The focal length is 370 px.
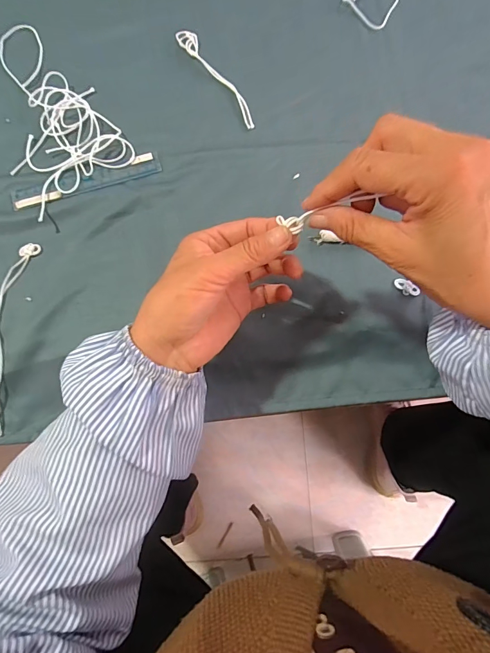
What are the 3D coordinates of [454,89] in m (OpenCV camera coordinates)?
(0.241, -0.274, 0.422)

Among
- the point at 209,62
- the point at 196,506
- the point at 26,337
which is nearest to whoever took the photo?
the point at 26,337

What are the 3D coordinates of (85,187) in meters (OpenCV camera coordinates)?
(-0.171, -0.149, 0.393)

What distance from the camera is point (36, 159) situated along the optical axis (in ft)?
1.319

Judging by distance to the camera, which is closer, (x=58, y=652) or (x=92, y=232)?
(x=58, y=652)

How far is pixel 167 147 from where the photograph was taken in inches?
15.84

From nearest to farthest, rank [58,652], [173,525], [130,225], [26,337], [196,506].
1. [58,652]
2. [26,337]
3. [130,225]
4. [173,525]
5. [196,506]

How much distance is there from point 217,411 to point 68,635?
180mm

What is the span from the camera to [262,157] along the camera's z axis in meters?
0.393

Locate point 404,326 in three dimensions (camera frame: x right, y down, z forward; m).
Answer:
(0.151, 0.000, 0.347)

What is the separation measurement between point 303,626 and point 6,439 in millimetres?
288

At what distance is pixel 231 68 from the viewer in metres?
0.416

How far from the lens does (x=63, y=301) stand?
0.354 m

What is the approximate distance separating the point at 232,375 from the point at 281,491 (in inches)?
21.33

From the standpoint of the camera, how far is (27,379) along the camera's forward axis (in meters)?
0.341

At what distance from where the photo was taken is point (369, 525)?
0.762 metres

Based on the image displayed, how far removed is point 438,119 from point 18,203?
1.539 ft

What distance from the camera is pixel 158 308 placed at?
0.779 feet

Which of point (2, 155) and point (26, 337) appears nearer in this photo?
point (26, 337)

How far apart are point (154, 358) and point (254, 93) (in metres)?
0.334

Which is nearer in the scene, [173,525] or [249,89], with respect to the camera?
[249,89]

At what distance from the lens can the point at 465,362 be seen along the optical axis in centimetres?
21.9

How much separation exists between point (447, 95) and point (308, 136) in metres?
0.173
